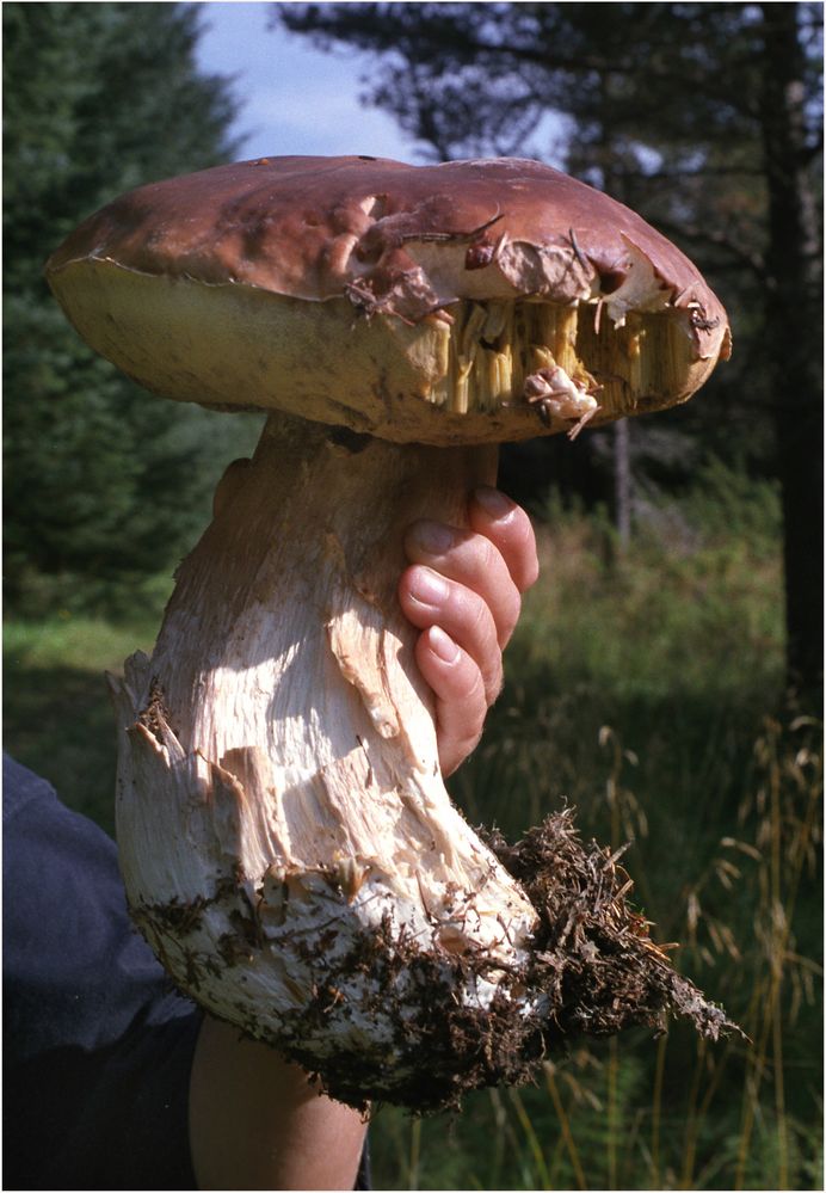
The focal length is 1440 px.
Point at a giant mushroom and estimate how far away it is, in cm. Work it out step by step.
Pixel: (319, 629)
Edge pixels: (362, 157), (362, 1102)
Span in the image = 1102 − 157 = 945 px
Actual span ≈ 24.2 cm
Distance from the camera = focal length × actual span / span in the image = 1440 × 24.2 / 945 = 36.9 cm
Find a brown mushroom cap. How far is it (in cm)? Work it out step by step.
Pixel: (390, 295)
Edge pixels: (47, 271), (725, 314)
Span in the image = √((725 − 47)² + (314 − 271)²) = 679 px
Actual span ≈ 16.7 cm
Distance from the camera = focal length × actual span / span in the image = 1440 × 16.7 / 679 = 35.4 cm
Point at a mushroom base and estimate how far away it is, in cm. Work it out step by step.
Pixel: (352, 805)
Edge pixels: (219, 490), (472, 1087)
Span in the image = √((472 − 219)² + (1087 − 490)²) = 648 px
Actual span ≈ 16.9 cm
Distance from the camera = focal length × actual span / span in the image = 1440 × 16.9 / 648 = 37.6 cm
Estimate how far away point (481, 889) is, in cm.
37.5
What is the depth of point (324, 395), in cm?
36.5
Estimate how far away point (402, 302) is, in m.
0.34
